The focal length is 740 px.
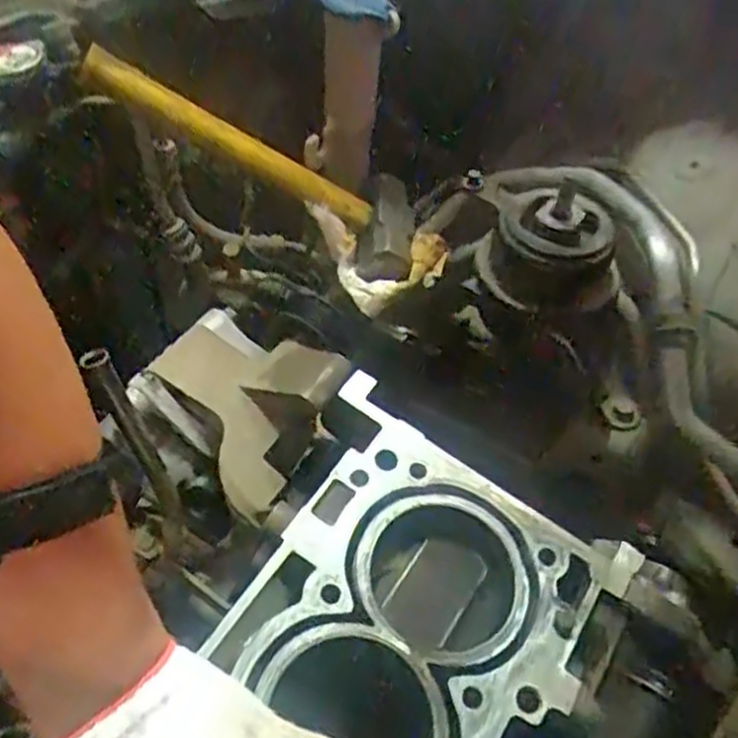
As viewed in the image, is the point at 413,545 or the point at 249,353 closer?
the point at 413,545

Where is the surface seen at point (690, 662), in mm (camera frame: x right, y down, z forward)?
(181, 165, 416)

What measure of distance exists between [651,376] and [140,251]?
399mm

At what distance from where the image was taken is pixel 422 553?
0.447 m

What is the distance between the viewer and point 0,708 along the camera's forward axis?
49.8 cm

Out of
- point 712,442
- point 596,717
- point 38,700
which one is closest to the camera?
point 38,700

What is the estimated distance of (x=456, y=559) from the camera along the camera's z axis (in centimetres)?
44.3

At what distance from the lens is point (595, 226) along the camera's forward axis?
0.491 m

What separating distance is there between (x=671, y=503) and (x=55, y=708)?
44.5cm

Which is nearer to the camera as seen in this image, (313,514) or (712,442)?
(313,514)

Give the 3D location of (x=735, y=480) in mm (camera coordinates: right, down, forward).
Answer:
(242, 74, 488)

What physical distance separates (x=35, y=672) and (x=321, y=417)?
222mm

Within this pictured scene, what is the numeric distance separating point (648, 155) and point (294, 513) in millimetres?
363

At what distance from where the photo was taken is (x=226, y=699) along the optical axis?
1.104 feet

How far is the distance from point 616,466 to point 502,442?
0.303 ft

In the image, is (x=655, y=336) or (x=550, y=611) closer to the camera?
(x=550, y=611)

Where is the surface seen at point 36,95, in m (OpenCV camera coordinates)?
(-0.227, -0.186, 0.503)

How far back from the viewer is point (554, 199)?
0.501m

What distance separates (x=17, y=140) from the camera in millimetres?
503

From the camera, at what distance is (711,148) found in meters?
0.498

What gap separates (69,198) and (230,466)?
238mm

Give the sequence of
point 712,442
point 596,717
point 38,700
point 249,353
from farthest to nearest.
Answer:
1. point 249,353
2. point 712,442
3. point 596,717
4. point 38,700

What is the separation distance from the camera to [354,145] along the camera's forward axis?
24.29 inches
